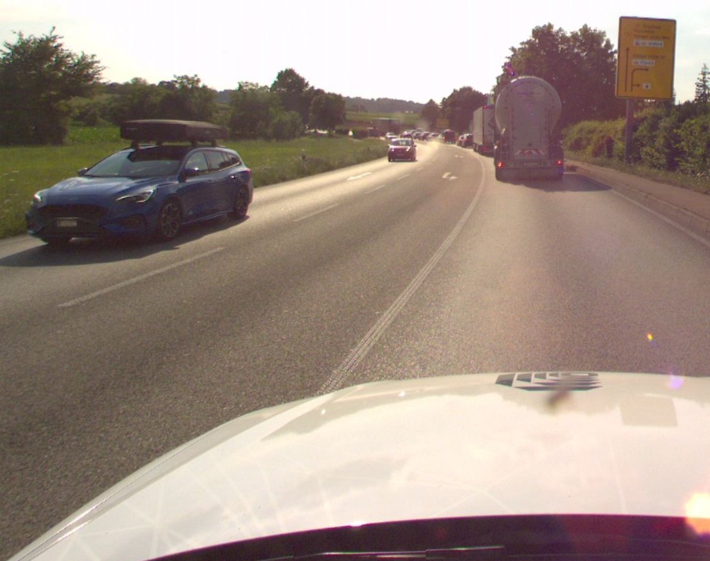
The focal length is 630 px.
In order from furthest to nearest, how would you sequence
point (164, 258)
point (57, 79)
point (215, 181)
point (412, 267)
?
point (57, 79) > point (215, 181) > point (164, 258) > point (412, 267)

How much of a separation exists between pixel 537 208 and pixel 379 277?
23.2 feet

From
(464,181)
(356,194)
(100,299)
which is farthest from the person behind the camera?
(464,181)

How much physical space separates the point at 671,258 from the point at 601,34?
181 feet

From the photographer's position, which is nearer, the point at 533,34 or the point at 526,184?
the point at 526,184

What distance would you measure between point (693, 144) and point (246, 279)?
15.8m

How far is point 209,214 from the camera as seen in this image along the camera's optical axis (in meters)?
12.1

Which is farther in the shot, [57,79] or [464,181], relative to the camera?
[57,79]

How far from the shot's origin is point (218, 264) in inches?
348

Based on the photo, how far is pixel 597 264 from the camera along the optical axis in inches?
287

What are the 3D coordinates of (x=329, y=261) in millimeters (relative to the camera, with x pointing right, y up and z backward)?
(-261, 247, -8584)

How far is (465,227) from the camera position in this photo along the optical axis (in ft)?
35.6

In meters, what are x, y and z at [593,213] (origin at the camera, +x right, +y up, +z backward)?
(4.71, 1.16, -11.95)

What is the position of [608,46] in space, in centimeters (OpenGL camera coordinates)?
(2410, 2190, -5494)

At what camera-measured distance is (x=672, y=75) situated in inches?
922

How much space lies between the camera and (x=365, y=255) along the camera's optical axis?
883 cm

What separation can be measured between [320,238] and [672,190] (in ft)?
31.8

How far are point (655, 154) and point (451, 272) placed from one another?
1739 centimetres

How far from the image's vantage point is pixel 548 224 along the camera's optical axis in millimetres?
10756

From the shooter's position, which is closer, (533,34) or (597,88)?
(597,88)

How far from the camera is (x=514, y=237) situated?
9.69 m

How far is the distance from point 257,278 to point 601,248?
432 centimetres

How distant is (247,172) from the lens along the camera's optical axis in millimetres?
13627
